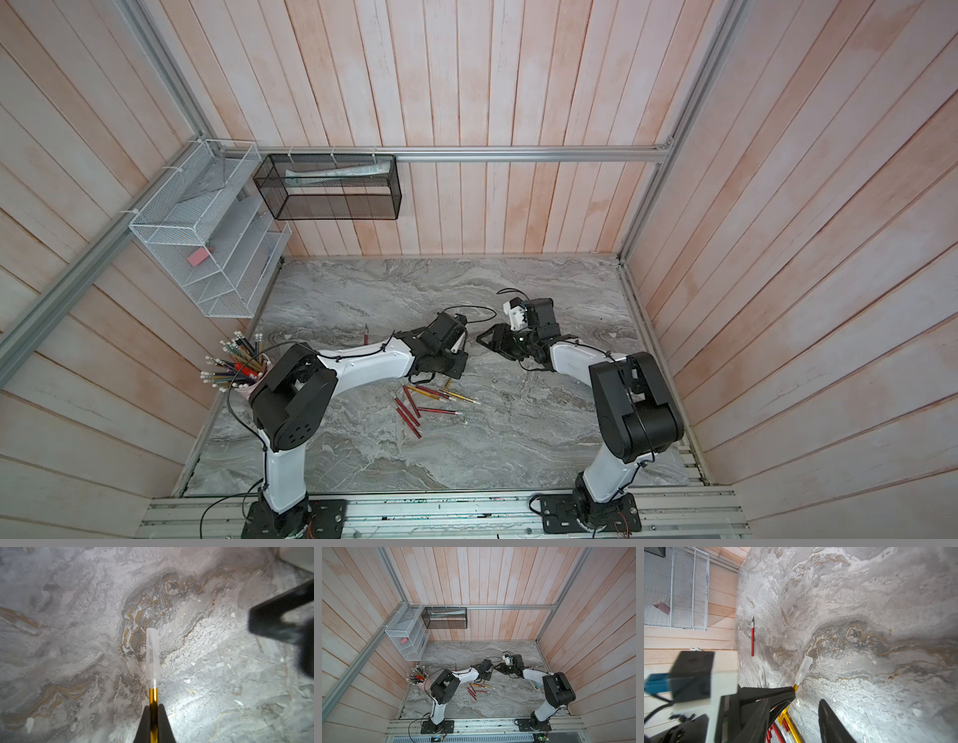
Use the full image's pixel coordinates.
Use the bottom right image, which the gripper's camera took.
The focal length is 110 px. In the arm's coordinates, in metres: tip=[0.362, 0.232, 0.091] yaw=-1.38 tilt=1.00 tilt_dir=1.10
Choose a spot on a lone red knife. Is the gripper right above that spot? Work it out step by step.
Lone red knife: at (752, 638)
Spot straight below the gripper: (795, 705)
Gap right in the image ≈ -0.330 m
Gap up in the image ≈ 0.090 m
Image right, in the arm's axes = (cos(yaw), sin(yaw)) = (cos(-1.38), sin(-1.38)) = (0.190, -0.982)
Image up, in the arm's axes = (-sin(yaw), cos(yaw)) = (0.982, 0.190)
Move = gap right × image right + gap up × image up = -0.330 × (0.190, -0.982) + 0.090 × (0.982, 0.190) = (0.026, 0.341) m
Goal = tip + move = (0.362, 0.232) + (0.026, 0.341) = (0.388, 0.573) m
Length of the move = √(0.026² + 0.341²) = 0.342 m
Lined up (within 0.02 m)? 0.342 ≥ 0.02, so no
